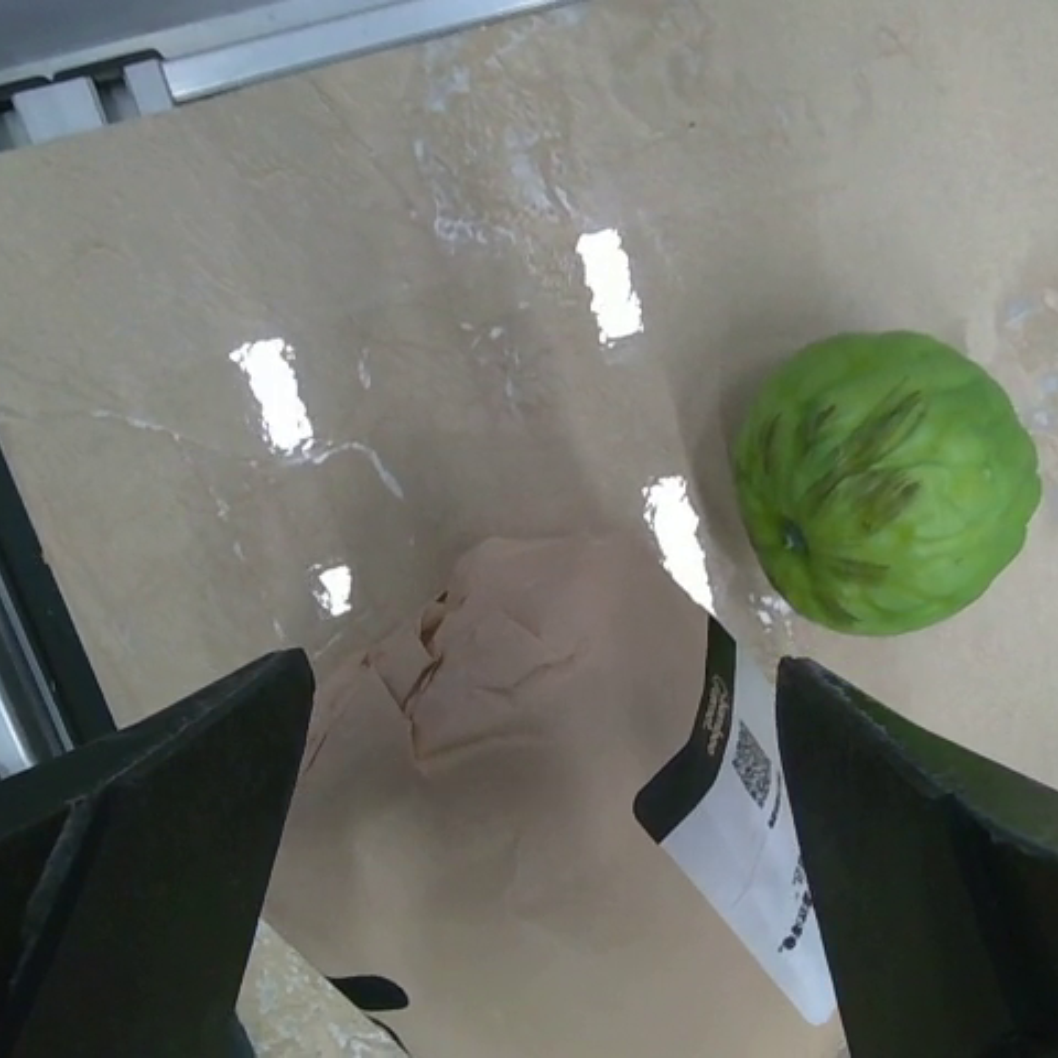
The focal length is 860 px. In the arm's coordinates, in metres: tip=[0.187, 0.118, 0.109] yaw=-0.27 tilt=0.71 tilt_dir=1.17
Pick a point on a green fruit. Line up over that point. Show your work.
Green fruit: pixel (889, 490)
Spot straight below the gripper: (537, 668)
Error right in the picture ~ 0.075 m
Error up in the picture ~ 0.029 m
Picture right, in the arm's axes = (cos(yaw), sin(yaw)) = (cos(-0.27), sin(-0.27)) = (0.964, -0.267)
Picture up, in the arm's axes = (-sin(yaw), cos(yaw)) = (0.267, 0.964)
Move = error right * picture right + error up * picture up = 0.075 * (0.964, -0.267) + 0.029 * (0.267, 0.964) = (0.080, 0.008) m
New position = tip + move = (0.187, 0.118) + (0.080, 0.008) = (0.267, 0.126) m
Length of the move = sqrt(0.080**2 + 0.008**2) = 0.080 m
Lined up to begin with (within 0.02 m)? 0.080 >= 0.02, so no
